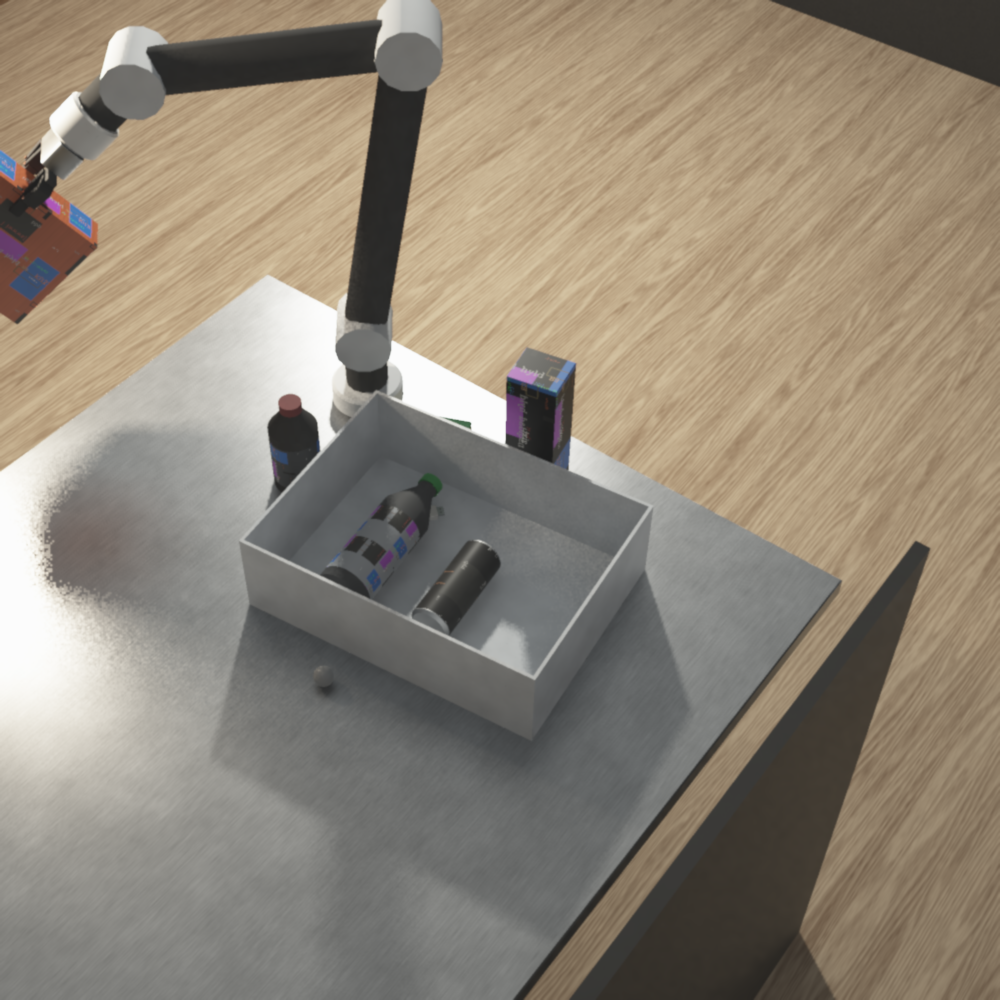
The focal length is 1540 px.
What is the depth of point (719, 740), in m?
1.79
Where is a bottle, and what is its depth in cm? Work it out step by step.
Location: (384, 539)
Edges: (368, 518), (409, 551)
Apparent size = √((409 − 368)² + (551 − 518)²) = 53 px
Actual size ≈ 6.6 cm
Depth = focal length × actual size / apparent size = 1540 × 6.6 / 53 = 191.8 cm
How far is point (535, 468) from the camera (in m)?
1.93
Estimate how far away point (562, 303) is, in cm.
362.9
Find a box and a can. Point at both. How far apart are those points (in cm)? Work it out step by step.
Box: at (540, 406), depth ≈ 190.4 cm
Can: at (458, 587), depth ≈ 186.0 cm
Offset in the image plane ≈ 24.4 cm
Depth offset = 190.4 − 186.0 = 4.4 cm
Straight-line distance = √(offset in the image plane² + depth offset²) = √(24.4² + 4.4²) = 24.8 cm
